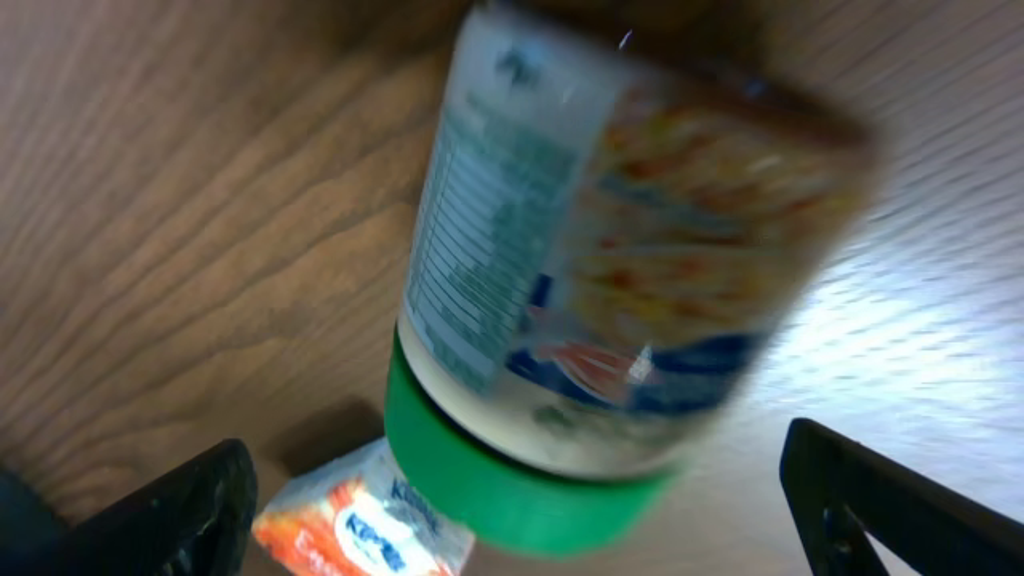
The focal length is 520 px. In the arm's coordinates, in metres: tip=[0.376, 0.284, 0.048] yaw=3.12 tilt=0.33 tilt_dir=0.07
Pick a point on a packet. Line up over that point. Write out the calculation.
Packet: at (346, 525)
Spot straight below the gripper: (506, 476)
Gap right in the image ≈ -0.071 m
Gap up in the image ≈ -0.084 m
Image right, in the arm's axes = (cos(yaw), sin(yaw)) = (cos(3.12), sin(3.12)) = (-1.000, 0.022)
Image up, in the arm's axes = (-sin(yaw), cos(yaw)) = (-0.022, -1.000)
Move = gap right · image right + gap up · image up = -0.071 · (-1.000, 0.022) + (-0.084) · (-0.022, -1.000) = (0.073, 0.082) m
New position = tip + move = (0.376, 0.284) + (0.073, 0.082) = (0.449, 0.366) m
Length of the move = √(0.073² + 0.082²) = 0.110 m
Lined up before moving (within 0.02 m)? 0.110 ≥ 0.02, so no
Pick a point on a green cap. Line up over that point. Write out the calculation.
Green cap: at (535, 512)
Spot straight below the gripper: (506, 476)
Gap right in the image ≈ 0.007 m
Gap up in the image ≈ -0.003 m
Image right, in the arm's axes = (cos(yaw), sin(yaw)) = (cos(3.12), sin(3.12)) = (-1.000, 0.022)
Image up, in the arm's axes = (-sin(yaw), cos(yaw)) = (-0.022, -1.000)
Move = gap right · image right + gap up · image up = 0.007 · (-1.000, 0.022) + (-0.003) · (-0.022, -1.000) = (-0.007, 0.003) m
New position = tip + move = (0.376, 0.284) + (-0.007, 0.003) = (0.369, 0.287) m
Length of the move = √((-0.007)² + 0.003²) = 0.008 m
Lined up before moving (within 0.02 m)? 0.008 < 0.02, so yes
